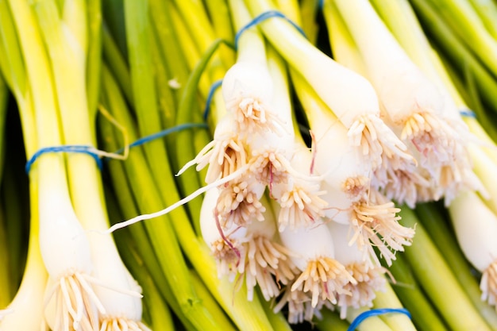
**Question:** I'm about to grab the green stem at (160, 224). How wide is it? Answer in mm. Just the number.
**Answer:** 11

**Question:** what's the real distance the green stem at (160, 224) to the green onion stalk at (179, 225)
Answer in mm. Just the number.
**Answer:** 10

